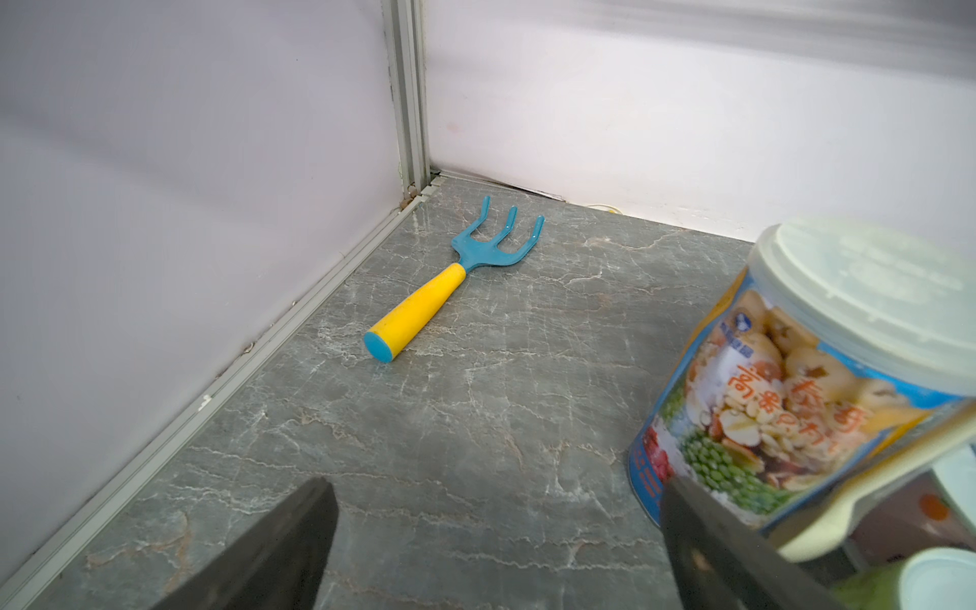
Vertical gripper aim correction toward the pale-lidded can at [792, 401] (wrist cam) - up
the pale-lidded can at [792, 401] forward separation from the jaw tips along the gripper's axis - 2 cm
fingertip-to-blue rake at [449, 279] distance - 21 cm
the pale-lidded can at [792, 401] left-right offset from the gripper axis - right by 10 cm
